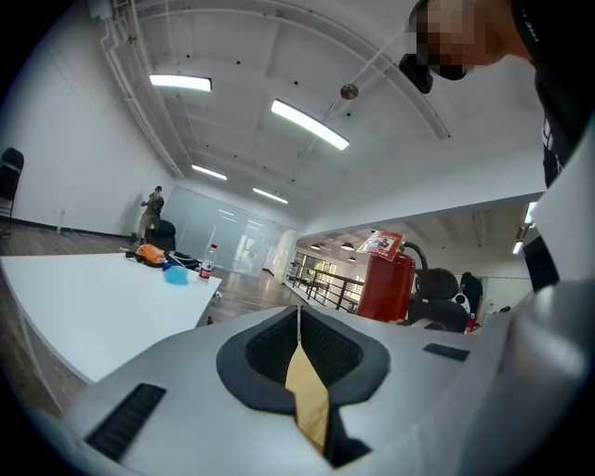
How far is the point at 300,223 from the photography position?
6.226 meters

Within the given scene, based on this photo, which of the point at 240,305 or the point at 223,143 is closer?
the point at 240,305

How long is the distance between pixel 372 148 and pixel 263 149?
9.512 feet

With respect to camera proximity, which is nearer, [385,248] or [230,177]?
[385,248]

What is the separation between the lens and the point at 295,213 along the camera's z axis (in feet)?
20.120

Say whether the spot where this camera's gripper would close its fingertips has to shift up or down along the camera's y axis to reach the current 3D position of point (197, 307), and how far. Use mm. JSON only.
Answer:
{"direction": "down", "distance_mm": 205}

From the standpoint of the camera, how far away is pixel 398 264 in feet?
0.996

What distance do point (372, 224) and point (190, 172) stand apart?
6.550 m

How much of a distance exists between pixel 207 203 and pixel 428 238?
8.950 m

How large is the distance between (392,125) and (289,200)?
4615 mm

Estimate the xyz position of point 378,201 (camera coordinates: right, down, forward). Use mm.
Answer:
(1661, -772, 2635)

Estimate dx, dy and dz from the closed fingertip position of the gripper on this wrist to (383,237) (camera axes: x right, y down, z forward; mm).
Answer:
(239, -56, 264)

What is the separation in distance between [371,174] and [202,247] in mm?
5858

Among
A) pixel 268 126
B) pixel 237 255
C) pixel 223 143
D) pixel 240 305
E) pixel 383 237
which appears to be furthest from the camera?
pixel 237 255

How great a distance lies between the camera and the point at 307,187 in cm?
504.6

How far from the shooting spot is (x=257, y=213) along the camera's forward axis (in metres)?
5.548

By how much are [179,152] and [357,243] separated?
25.348ft

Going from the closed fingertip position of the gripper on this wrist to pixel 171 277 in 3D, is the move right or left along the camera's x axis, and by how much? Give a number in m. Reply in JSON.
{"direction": "left", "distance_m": 0.610}

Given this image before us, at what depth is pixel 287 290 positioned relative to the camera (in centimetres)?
475.1

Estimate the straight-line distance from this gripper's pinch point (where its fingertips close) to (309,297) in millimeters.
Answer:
4159

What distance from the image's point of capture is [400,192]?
2192mm

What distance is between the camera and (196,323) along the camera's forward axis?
13.36 inches

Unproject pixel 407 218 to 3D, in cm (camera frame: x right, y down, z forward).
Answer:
(183.1, -34.4, 200.8)

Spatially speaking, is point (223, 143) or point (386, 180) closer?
point (386, 180)

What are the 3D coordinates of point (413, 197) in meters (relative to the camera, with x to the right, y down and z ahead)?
(1.919, -0.687, 1.926)

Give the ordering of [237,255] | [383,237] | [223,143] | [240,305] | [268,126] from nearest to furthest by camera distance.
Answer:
[383,237] < [240,305] < [268,126] < [223,143] < [237,255]

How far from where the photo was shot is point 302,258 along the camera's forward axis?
5.812m
